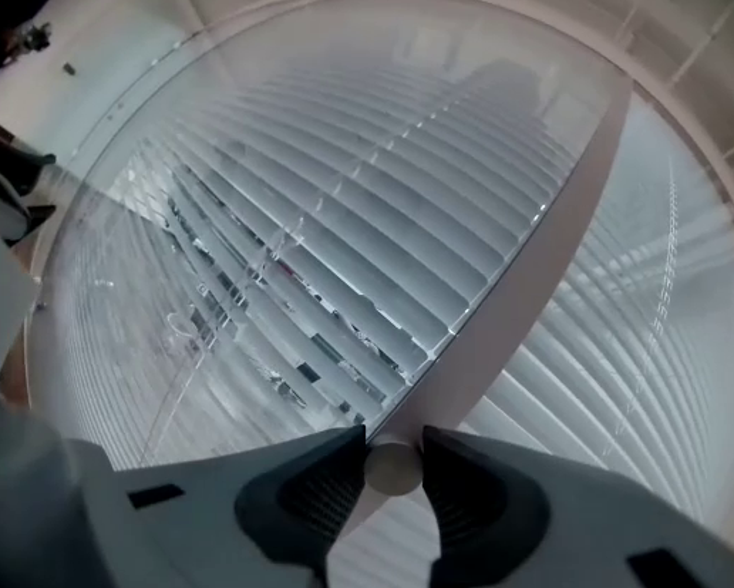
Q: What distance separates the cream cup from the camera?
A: No cream cup in view, so I can't say.
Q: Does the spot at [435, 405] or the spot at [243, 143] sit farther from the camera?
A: the spot at [243, 143]
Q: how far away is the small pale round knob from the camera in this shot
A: 8.8 cm
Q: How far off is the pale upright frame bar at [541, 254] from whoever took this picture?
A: 11.5 cm
